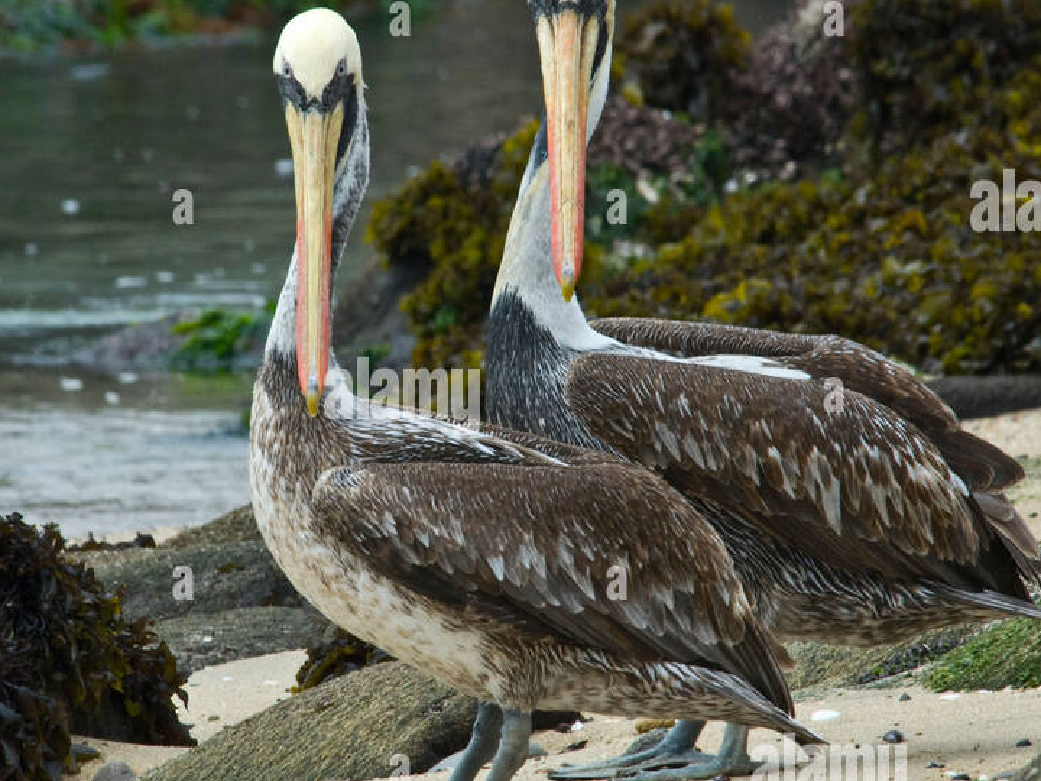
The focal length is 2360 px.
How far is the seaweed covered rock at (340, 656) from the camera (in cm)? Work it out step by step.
Opposite edges: (293, 690), (389, 656)
Actual size: about 35.8 cm
Apparent size = sqrt((389 - 293)^2 + (690 - 656)^2) = 102 px
Distance from the camera = focal length * actual size / apparent size = 2360 * 35.8 / 102 = 828.3 cm
